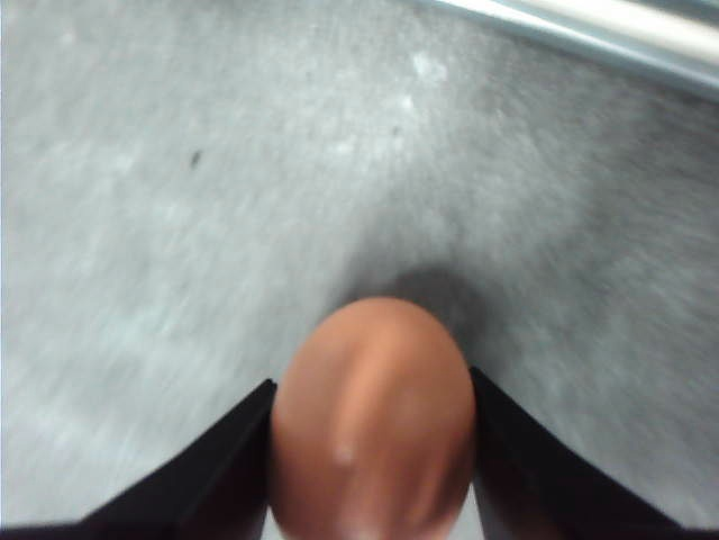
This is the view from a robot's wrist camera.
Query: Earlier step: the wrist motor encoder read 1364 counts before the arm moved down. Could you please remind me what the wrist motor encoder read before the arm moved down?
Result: 1364 counts
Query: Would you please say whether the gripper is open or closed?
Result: The gripper appears to be closed around an object, with its fingers on either side of it.
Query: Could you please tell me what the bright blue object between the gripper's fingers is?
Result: The object between the fingers is actually reddish-brown rather than blue, and it looks like an egg.
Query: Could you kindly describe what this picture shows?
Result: A smooth, reddish-brown, egg-shaped object sits between two dark gripper fingers above a grey surface, with a shiny metallic bar near the top right.
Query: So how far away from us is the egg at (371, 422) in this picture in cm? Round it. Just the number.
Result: 8
